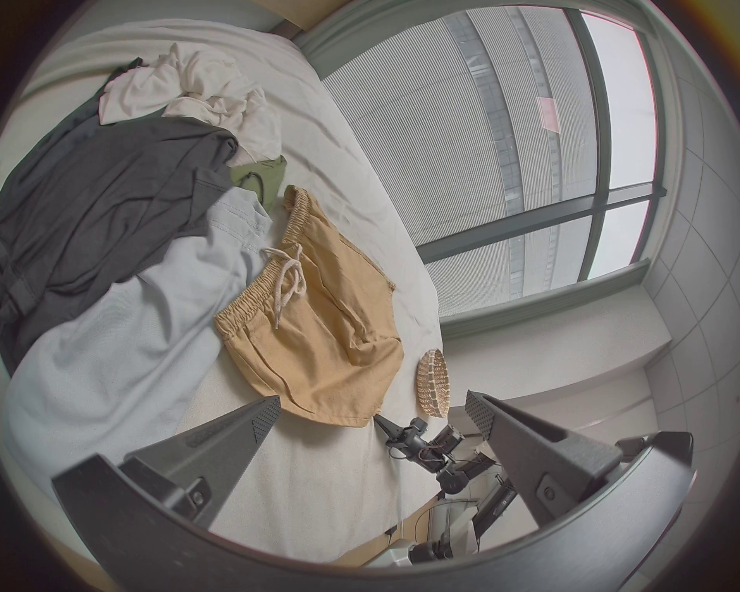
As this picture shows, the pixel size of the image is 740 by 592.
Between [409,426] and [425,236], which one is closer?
[409,426]

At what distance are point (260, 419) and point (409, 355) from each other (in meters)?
0.672

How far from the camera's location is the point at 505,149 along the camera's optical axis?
35.16 inches

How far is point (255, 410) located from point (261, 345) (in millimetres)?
173

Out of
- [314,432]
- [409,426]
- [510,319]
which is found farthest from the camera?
[510,319]

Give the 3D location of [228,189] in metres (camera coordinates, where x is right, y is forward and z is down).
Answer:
(-0.171, 0.194, -0.130)

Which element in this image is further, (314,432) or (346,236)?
(346,236)

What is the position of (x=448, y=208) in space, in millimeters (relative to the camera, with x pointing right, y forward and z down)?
(539, 1268, -604)

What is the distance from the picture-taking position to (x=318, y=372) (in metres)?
0.300

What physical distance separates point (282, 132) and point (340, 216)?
0.247 metres

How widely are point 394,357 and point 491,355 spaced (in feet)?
6.028

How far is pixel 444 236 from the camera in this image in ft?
4.791

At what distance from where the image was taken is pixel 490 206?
1.207 m

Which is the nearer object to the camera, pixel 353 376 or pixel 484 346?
pixel 353 376

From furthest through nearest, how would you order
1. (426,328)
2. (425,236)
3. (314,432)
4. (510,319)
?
(510,319) → (425,236) → (426,328) → (314,432)

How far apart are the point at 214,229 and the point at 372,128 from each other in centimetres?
114.1

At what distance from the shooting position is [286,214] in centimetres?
33.0

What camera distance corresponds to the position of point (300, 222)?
0.303 meters

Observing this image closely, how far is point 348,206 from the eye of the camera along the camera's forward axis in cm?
54.5

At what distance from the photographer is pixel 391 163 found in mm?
1061

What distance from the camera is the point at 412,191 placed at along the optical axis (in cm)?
119.2

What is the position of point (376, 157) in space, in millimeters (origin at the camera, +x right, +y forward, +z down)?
(40, 1040, -814)

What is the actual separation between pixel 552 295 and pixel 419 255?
1344 millimetres
